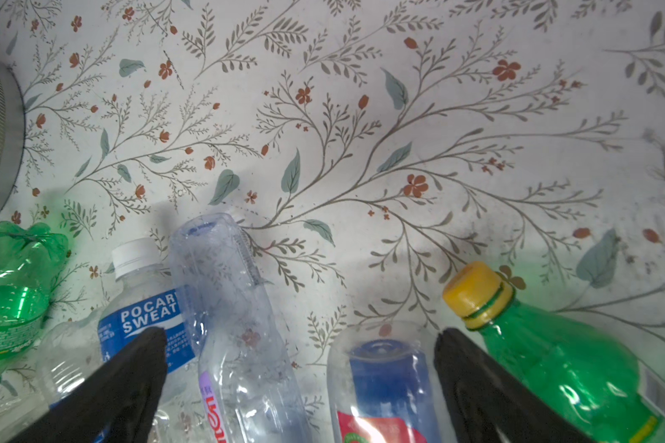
Does dragging the purple label at (x=212, y=408) leftward take it away from the middle of the image?
Answer: yes
Would a rule saying the gripper must be to the left of the blue label at (x=146, y=314), in the camera's view, be satisfied?
Answer: no
If y increases upward from the bottom of the image, is the y of the purple label at (x=212, y=408) minus the y of the blue label at (x=146, y=314) positive or negative?
Answer: negative
